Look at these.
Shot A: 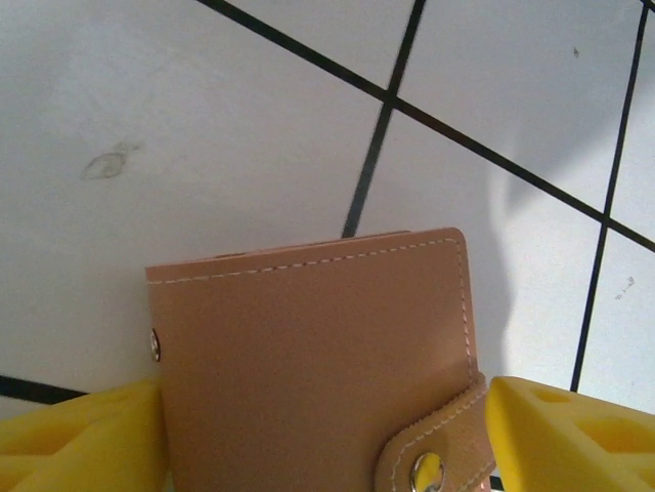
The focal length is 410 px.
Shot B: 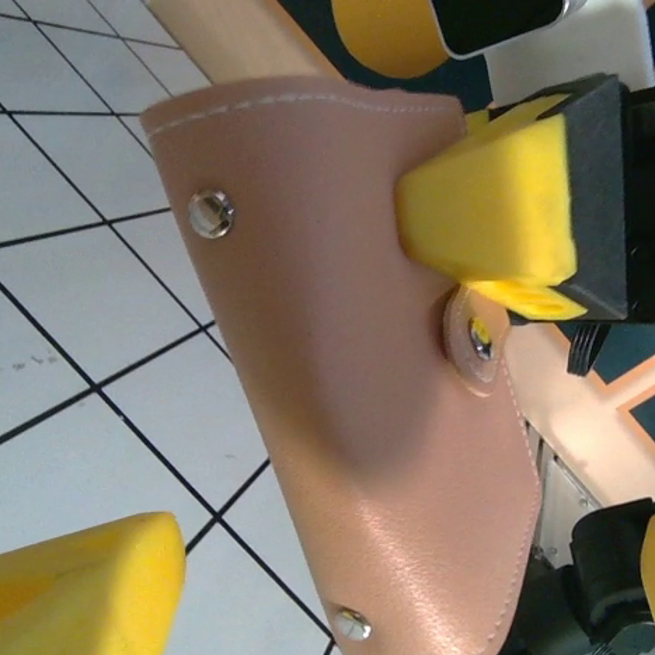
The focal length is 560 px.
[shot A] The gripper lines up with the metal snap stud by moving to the right.
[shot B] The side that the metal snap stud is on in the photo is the left.
